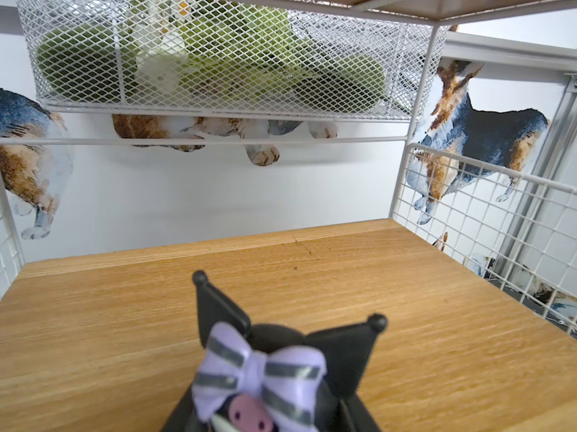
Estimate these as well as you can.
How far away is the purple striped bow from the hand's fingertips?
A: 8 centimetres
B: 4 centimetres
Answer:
B
